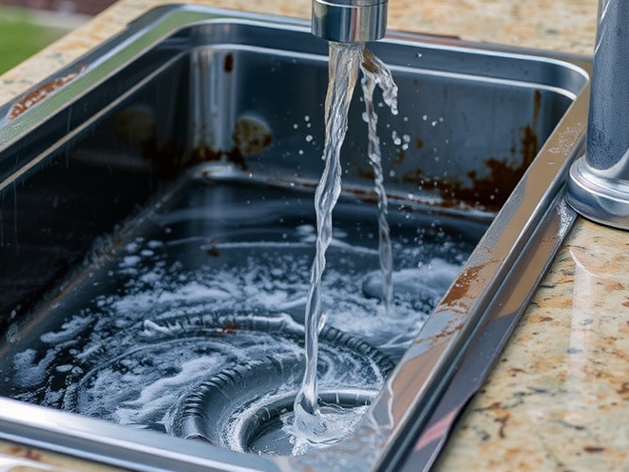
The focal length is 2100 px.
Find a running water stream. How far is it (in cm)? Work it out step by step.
Pixel: (330, 189)
Endpoints: (314, 445), (362, 46)
Size in pixels = sqrt((362 - 314)^2 + (445 - 46)^2) = 402 px
Actual size: about 17.3 cm
Distance = focal length * actual size / size in pixels = 2100 * 17.3 / 402 = 90.4 cm
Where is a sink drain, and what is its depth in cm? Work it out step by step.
Pixel: (217, 379)
Endpoints: (53, 383), (391, 368)
Size in pixels = sqrt((391 - 53)^2 + (383 - 368)^2) = 338 px
Actual size: about 15.1 cm
Distance = focal length * actual size / size in pixels = 2100 * 15.1 / 338 = 93.8 cm
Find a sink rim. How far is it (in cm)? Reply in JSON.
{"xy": [136, 445], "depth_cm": 72.8}
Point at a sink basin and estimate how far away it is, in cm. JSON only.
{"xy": [180, 263], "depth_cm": 104.8}
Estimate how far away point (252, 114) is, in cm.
113.8
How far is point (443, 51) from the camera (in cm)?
107.3
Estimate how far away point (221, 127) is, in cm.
114.5
